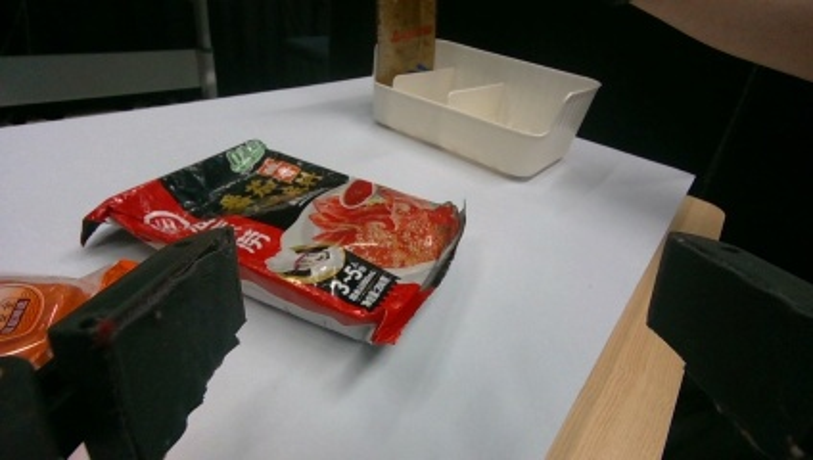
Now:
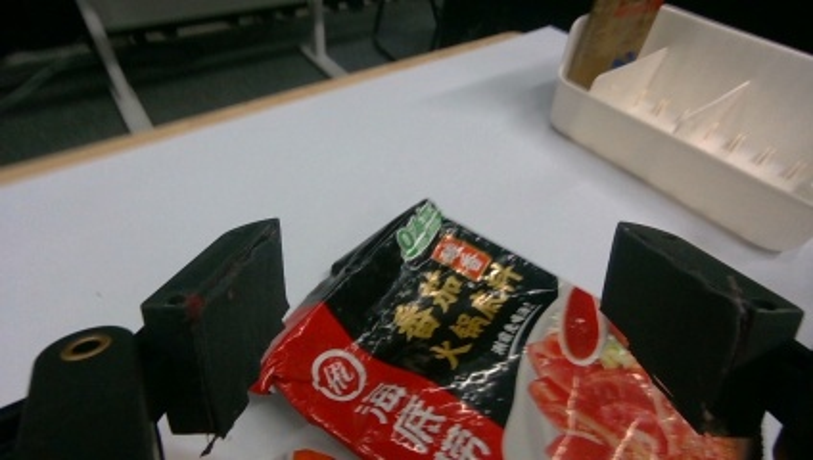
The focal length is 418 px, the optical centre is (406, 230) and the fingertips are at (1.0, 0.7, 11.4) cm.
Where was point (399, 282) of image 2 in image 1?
[227, 182]
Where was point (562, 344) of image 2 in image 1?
[341, 200]
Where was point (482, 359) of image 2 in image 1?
[278, 206]
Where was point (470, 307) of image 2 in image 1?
[280, 193]
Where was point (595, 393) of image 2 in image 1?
[355, 215]
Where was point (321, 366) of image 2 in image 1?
[154, 218]
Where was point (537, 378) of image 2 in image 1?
[317, 212]
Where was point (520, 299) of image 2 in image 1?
[318, 186]
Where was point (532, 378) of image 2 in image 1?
[313, 212]
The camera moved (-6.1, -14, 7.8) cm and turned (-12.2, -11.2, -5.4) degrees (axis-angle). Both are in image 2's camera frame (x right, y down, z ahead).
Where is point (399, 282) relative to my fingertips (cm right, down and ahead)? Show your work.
Same point in image 1: (227, 182)
Lens distortion: small
Without the rotation = (227, 182) rotated by (12.2, 11.2, 5.4) degrees = (320, 81)
Shift in y = 81 - 282 = -201 px
Pixels from centre = 81 - 230 = -149 px
Depth = (focal length * move down - pixels from centre * move ahead) / shift = (418 * (-14) - (-149) * 7.8) / (-201) = (-5852 - (-1162.2)) / (-201) = -4689.8 / (-201) = 23.3 cm
Right of the camera = (x - centre x) * depth / focal length = (399 - 406) * 23.3 / 418 = -0.4 cm
Down from the camera = (y - centre y) * depth / focal length = (282 - 230) * 23.3 / 418 = 2.9 cm
From the fingertips = (right, down, depth) - fingertips = (-0.4, 2.9, 23.3) - (1.0, 0.7, 11.4) = (-1.4, 2.2, 11.9) cm
Between the fingers? no
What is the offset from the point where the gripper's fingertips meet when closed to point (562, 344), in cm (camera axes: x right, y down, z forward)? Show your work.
Same point in image 1: (341, 200)
Lens distortion: small
Without the rotation = (341, 200) rotated by (12.2, 11.2, 5.4) degrees = (430, 106)
Shift in y = 106 - 344 = -238 px
Pixels from centre = 106 - 230 = -124 px
Depth = (focal length * move down - pixels from centre * move ahead) / shift = (418 * (-14) - (-124) * 7.8) / (-238) = (-5852 - (-967.2)) / (-238) = -4884.8 / (-238) = 20.5 cm
Right of the camera = (x - centre x) * depth / focal length = (562 - 406) * 20.5 / 418 = 7.7 cm
Down from the camera = (y - centre y) * depth / focal length = (344 - 230) * 20.5 / 418 = 5.6 cm
From the fingertips = (right, down, depth) - fingertips = (7.7, 5.6, 20.5) - (1.0, 0.7, 11.4) = (6.7, 4.9, 9.1) cm
Between the fingers? no
